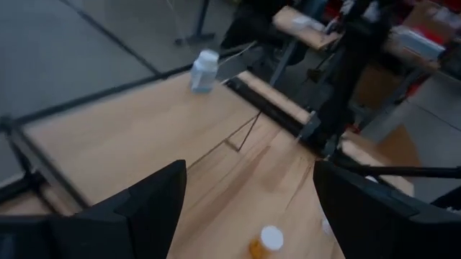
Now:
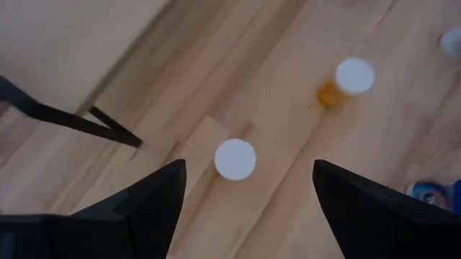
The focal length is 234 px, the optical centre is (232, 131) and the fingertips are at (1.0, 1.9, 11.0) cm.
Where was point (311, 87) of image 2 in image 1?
[244, 242]
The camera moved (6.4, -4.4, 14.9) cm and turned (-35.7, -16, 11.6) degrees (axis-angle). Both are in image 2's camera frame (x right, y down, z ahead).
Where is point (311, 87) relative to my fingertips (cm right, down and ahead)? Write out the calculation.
In image 1: (244, 242)
Lens distortion: small
Corrected for the turn = (244, 242) rotated by (35.7, 16, -11.6) degrees = (317, 79)
Parallax in y = 79 - 87 = -8 px, too small to triangulate
Depth: about 33.8 cm
Right of the camera = (x - centre x) * depth / focal length = (311 - 232) * 33.8 / 234 = 11.4 cm
Down from the camera = (y - centre y) * depth / focal length = (87 - 131) * 33.8 / 234 = -6.4 cm
Offset = (right, down, depth) - fingertips = (11.4, -6.4, 33.8) - (1.0, 1.9, 11.0) = (10.4, -8.3, 22.8) cm
Would closing now pinch that exact spot? no
